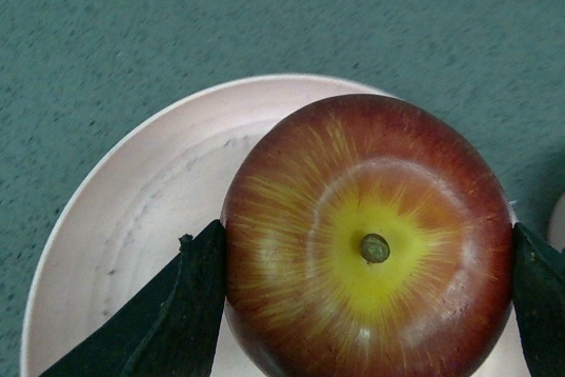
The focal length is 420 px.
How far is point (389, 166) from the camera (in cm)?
9.3
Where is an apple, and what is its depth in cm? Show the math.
Position in the image: (368, 221)
Endpoints: (227, 250), (511, 250)
Span in pixels = 511 - 227 = 284 px
Actual span ≈ 6.4 cm
Depth = focal length × actual span / span in pixels = 420 × 6.4 / 284 = 9.5 cm
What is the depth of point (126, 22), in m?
0.254
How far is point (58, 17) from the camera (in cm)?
25.0
